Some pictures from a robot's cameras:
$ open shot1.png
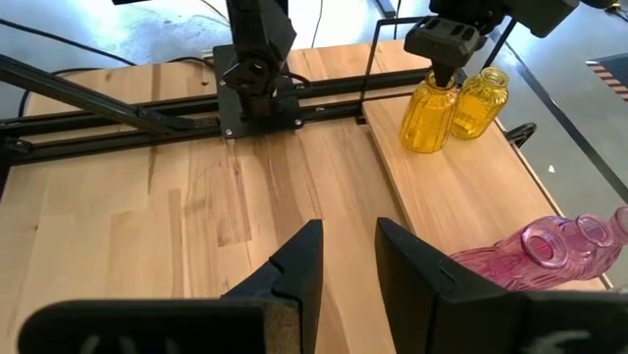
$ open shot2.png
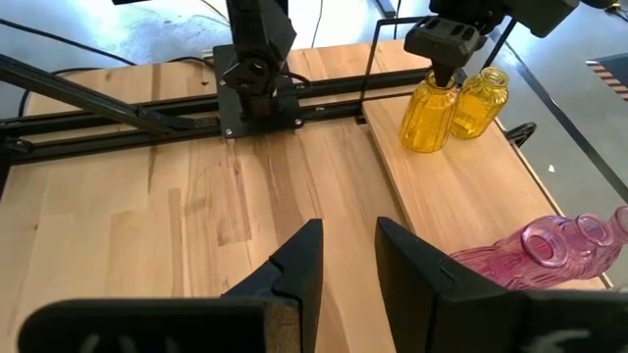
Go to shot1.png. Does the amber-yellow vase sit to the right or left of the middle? right
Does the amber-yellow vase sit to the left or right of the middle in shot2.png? right
